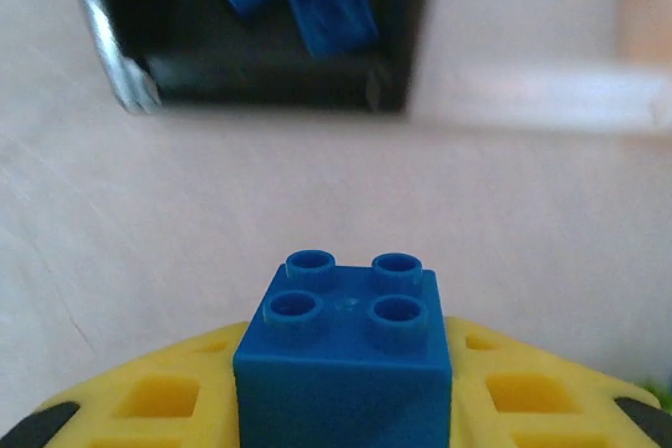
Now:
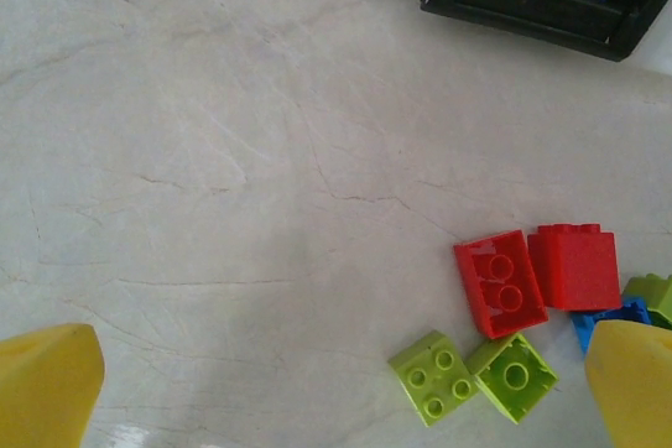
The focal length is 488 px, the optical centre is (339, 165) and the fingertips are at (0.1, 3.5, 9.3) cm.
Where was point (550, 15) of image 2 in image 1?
[286, 89]
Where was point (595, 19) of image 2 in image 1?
[339, 84]
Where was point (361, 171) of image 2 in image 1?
[123, 311]
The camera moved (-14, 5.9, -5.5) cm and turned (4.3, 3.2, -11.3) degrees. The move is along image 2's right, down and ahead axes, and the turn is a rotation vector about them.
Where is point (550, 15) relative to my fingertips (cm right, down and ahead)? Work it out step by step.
Same point in image 1: (286, 89)
Lens distortion: small
With the camera's turn undone = (286, 89) rotated by (-4.3, -3.2, 11.3) degrees = (271, 114)
Disparity in x = 271 - 550 = -279 px
Pixels from centre = 271 - 339 = -68 px
Depth = (focal length · move right - pixels from centre · move ahead) / disparity = (488 · (-14) - (-68) · (-5.5)) / (-279) = (-6832 - 374) / (-279) = -7206 / (-279) = 25.8 cm
Right of the camera ≈ 11.3 cm
Down from the camera ≈ -8.0 cm
Offset = (right, down, depth) - fingertips = (11.3, -8.0, 25.8) - (0.1, 3.5, 9.3) = (11.2, -11.5, 16.5) cm
Between the fingers? no
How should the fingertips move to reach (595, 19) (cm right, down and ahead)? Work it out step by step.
Same point in image 1: (339, 84)
Lens distortion: small
With the camera's turn undone = (339, 84) rotated by (-4.3, -3.2, 11.3) degrees = (324, 120)
Disparity in x = 324 - 595 = -271 px
Pixels from centre = 324 - 339 = -15 px
Depth = (focal length · move right - pixels from centre · move ahead) / disparity = (488 · (-14) - (-15) · (-5.5)) / (-271) = (-6832 - 82.5) / (-271) = -6914.5 / (-271) = 25.5 cm
Right of the camera ≈ 13.6 cm
Down from the camera ≈ -7.7 cm
Offset = (right, down, depth) - fingertips = (13.6, -7.7, 25.5) - (0.1, 3.5, 9.3) = (13.5, -11.2, 16.2) cm
Between the fingers? no
